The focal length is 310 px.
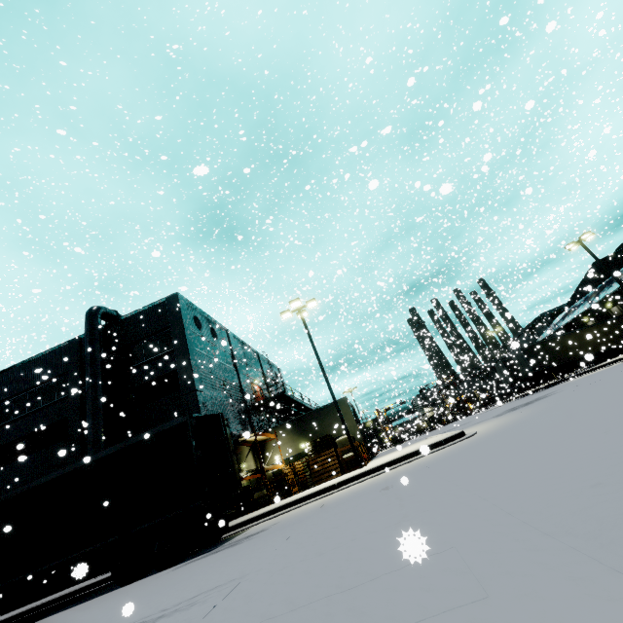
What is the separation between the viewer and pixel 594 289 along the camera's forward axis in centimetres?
3659

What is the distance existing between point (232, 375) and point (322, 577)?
25062 millimetres

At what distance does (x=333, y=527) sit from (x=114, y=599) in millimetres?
6175

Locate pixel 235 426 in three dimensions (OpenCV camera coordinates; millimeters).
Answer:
(-5623, 8488, 22922)

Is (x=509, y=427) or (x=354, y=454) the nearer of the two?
(x=509, y=427)

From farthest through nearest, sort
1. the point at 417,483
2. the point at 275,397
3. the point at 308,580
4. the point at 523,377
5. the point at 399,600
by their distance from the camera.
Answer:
1. the point at 523,377
2. the point at 275,397
3. the point at 417,483
4. the point at 308,580
5. the point at 399,600

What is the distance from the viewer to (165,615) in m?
3.60

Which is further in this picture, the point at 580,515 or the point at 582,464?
the point at 582,464

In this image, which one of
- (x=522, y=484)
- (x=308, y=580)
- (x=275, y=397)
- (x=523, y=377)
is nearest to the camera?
(x=308, y=580)

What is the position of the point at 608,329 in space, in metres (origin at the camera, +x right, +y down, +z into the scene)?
(30.09, 1.82, 31.52)

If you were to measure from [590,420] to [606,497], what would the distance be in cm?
386

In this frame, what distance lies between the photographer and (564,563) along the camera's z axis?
4.94 ft

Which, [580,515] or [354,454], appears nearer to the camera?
[580,515]

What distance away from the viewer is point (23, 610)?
12.2m

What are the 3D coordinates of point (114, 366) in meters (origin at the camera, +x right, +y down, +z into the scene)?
(-13.65, 3.81, 21.56)

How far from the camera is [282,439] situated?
2494 centimetres

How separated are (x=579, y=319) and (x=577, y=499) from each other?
5511 cm

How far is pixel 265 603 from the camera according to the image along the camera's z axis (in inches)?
106

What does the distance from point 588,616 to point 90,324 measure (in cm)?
2538

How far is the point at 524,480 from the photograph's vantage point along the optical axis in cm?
316

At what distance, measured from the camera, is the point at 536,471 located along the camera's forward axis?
3.29 metres

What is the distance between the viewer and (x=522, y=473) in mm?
3441

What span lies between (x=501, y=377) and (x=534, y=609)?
43.8 m
